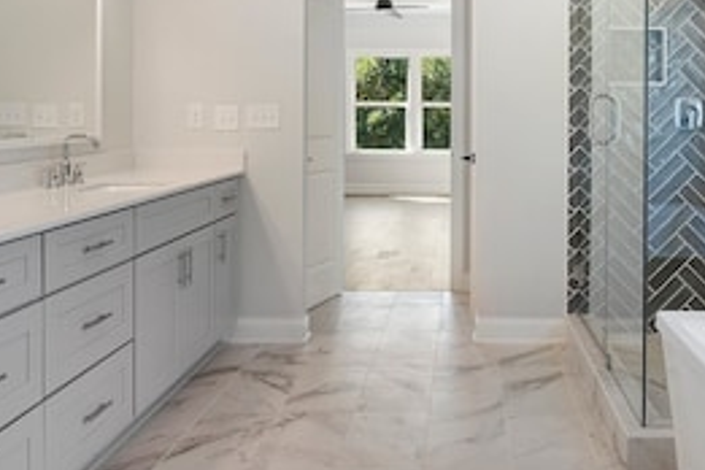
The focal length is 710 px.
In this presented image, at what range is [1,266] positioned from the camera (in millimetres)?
1981

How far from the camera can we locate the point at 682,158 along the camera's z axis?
9.36 feet

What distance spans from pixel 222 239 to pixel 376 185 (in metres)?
6.32

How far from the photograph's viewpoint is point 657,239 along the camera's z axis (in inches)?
112

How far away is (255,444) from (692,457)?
1.55m

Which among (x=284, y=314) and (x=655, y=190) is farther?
(x=284, y=314)

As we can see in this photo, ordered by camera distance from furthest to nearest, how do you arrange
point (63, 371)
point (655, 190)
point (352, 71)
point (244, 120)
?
1. point (352, 71)
2. point (244, 120)
3. point (655, 190)
4. point (63, 371)

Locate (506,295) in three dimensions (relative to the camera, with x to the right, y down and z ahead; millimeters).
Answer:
(814, 294, 3653)

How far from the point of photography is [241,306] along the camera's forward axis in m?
3.84

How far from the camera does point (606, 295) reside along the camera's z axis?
3138 mm

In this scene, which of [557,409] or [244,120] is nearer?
[557,409]

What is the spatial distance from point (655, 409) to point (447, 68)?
7580 millimetres

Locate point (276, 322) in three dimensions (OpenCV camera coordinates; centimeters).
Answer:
(-33, 40, 381)

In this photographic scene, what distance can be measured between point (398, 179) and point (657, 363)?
7366mm

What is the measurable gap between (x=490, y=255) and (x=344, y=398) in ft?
3.45

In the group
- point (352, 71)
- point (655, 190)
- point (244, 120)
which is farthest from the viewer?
point (352, 71)

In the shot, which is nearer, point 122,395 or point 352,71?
point 122,395

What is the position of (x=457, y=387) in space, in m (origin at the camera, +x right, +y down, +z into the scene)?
(0.48, 0.62, 3.14)

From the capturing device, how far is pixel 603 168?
3171 mm

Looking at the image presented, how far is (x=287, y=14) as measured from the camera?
353 cm

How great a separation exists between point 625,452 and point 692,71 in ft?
5.13

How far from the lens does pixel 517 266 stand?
11.9 feet

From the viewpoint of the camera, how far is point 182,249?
3100 mm
